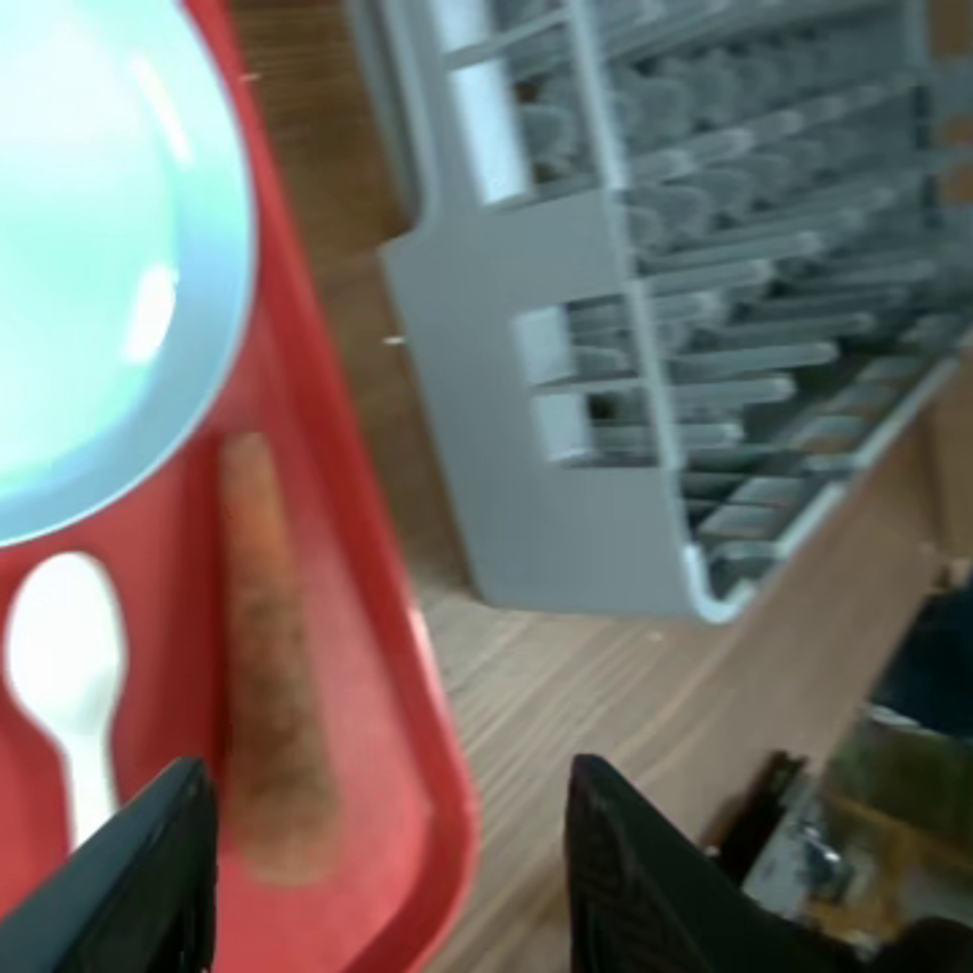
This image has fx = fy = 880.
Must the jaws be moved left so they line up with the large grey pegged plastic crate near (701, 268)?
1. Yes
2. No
2.
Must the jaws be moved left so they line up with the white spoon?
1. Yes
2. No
1.
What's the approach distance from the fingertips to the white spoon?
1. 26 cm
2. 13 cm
2.
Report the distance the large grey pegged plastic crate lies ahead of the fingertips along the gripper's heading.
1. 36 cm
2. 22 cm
1.
